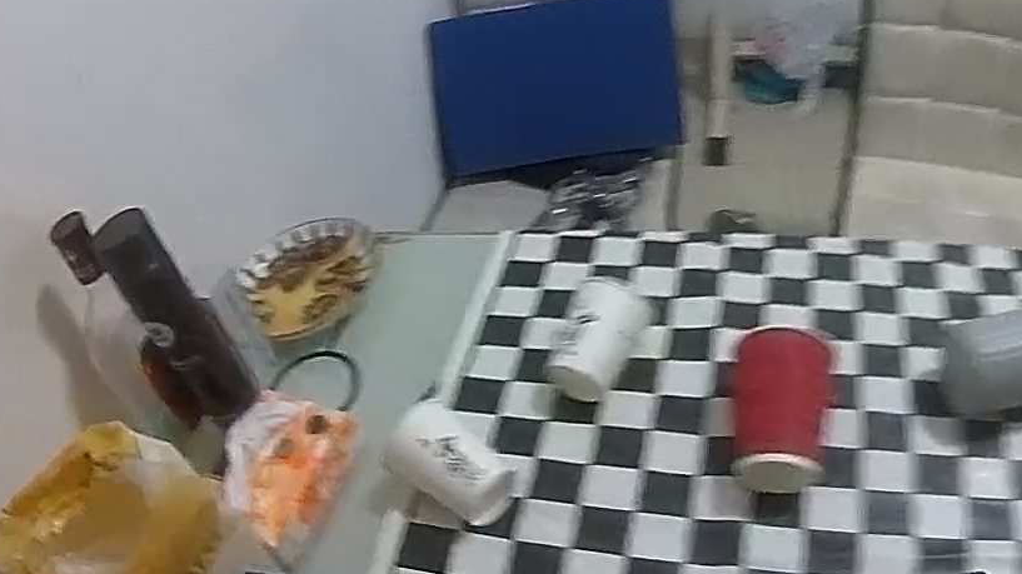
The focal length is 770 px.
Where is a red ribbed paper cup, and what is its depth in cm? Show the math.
Position in the image: (782, 375)
Edge pixels: (783, 327), (783, 493)
Size in pixels = 493 - 327 = 166 px
True size ≈ 13.1 cm
Depth = focal length × true size / size in pixels = 770 × 13.1 / 166 = 60.8 cm
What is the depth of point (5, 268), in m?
0.48
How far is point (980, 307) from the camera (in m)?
0.70
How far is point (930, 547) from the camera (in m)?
0.55
